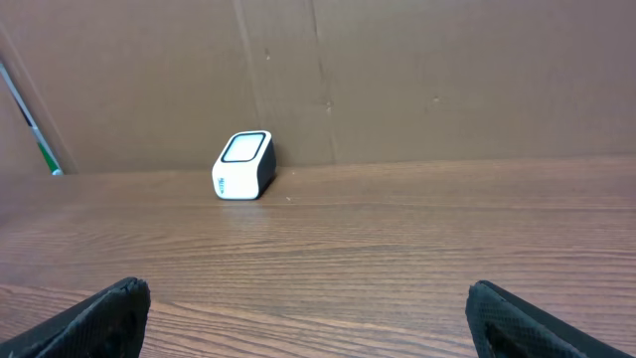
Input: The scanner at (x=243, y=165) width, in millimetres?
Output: ~115 millimetres
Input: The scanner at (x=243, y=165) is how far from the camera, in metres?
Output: ~0.558 metres
